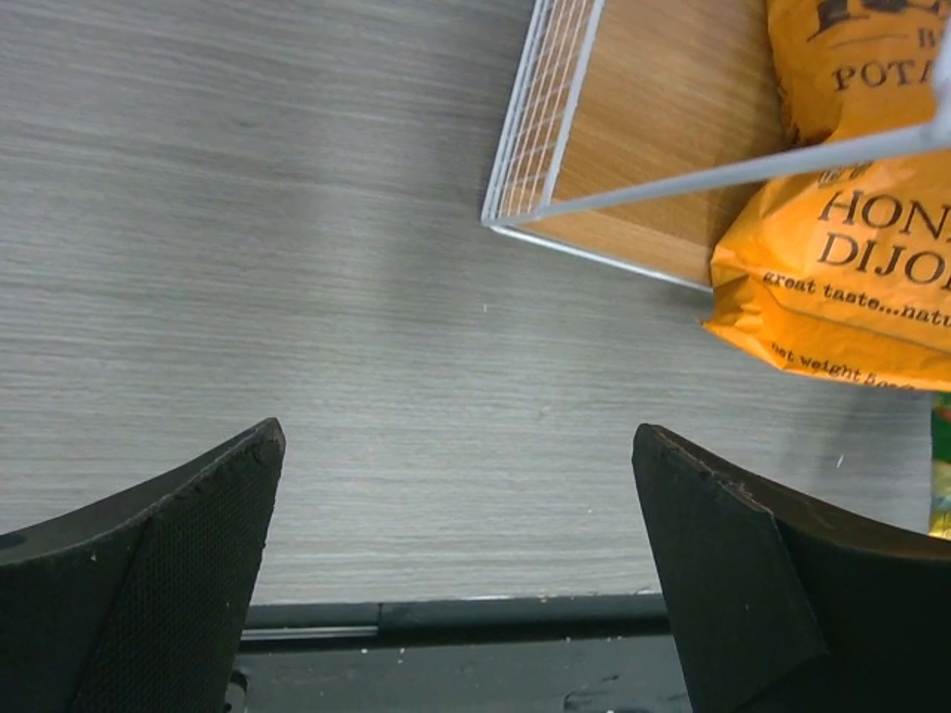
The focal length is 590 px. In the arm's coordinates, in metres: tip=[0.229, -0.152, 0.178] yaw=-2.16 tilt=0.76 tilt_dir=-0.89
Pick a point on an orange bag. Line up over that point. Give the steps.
Orange bag: pixel (829, 274)
Where the gripper would land: (381, 348)
Gap right in the image ≈ 0.236 m
Gap up in the image ≈ 0.039 m
Image right, in the arm's axes = (cos(yaw), sin(yaw)) = (cos(-2.16), sin(-2.16)) = (-0.556, -0.831)
Image up, in the arm's axes = (-sin(yaw), cos(yaw)) = (0.831, -0.556)
Move = gap right × image right + gap up × image up = 0.236 × (-0.556, -0.831) + 0.039 × (0.831, -0.556) = (-0.099, -0.218) m
Goal = tip + move = (0.229, -0.152) + (-0.099, -0.218) = (0.130, -0.370) m
Distance to move = √((-0.099)² + (-0.218)²) = 0.239 m
Already lined up (within 0.02 m)? 0.239 ≥ 0.02, so no
